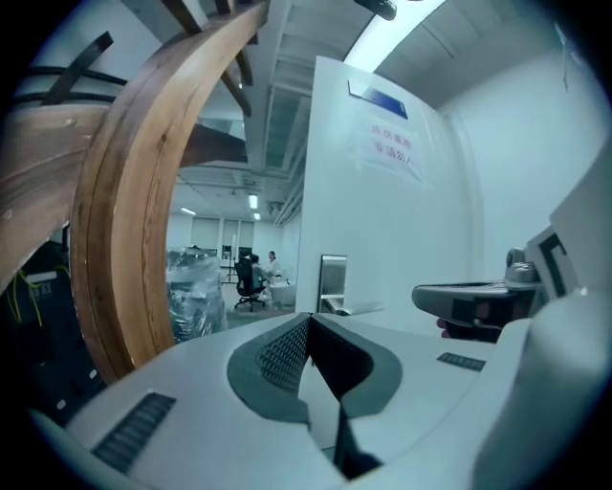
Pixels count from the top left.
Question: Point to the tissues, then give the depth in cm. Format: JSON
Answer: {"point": null, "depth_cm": null}

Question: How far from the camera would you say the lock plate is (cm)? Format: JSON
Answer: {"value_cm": 34.9}

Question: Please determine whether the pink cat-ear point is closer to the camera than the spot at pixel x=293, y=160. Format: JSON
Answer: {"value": null}

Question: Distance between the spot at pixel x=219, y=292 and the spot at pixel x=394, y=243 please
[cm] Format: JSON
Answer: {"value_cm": 104.6}

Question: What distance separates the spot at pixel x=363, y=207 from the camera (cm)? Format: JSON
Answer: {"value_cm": 37.0}

